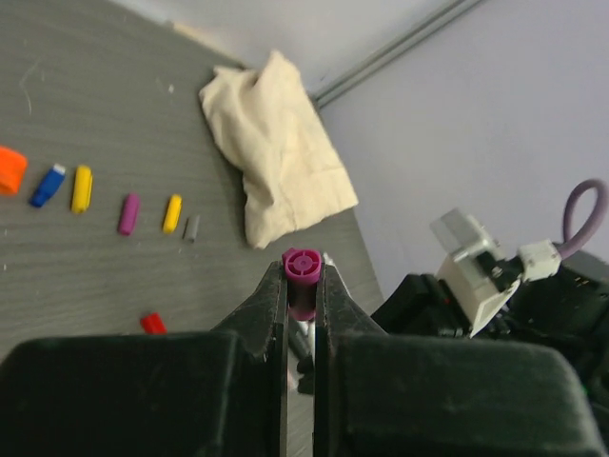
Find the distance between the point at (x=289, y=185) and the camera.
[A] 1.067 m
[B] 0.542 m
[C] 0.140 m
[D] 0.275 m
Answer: B
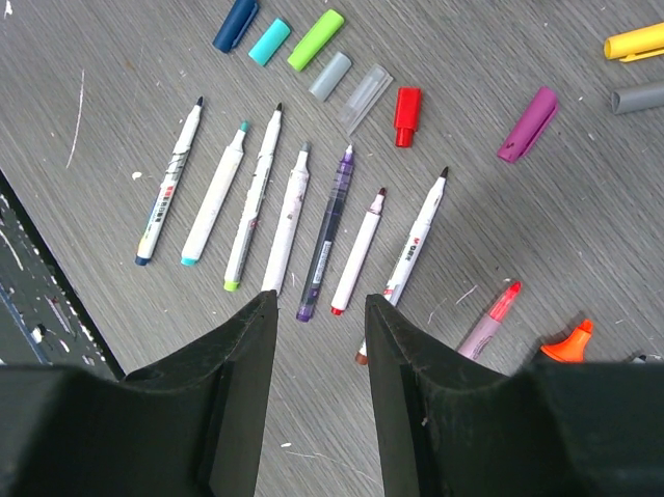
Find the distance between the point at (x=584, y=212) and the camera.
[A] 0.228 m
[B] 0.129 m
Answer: A
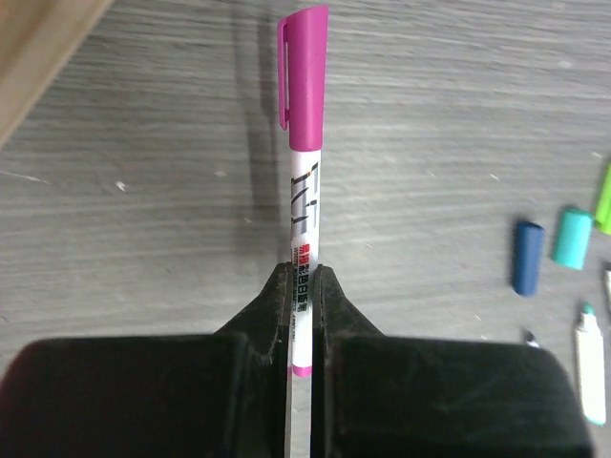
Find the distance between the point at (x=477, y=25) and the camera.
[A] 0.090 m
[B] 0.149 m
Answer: B
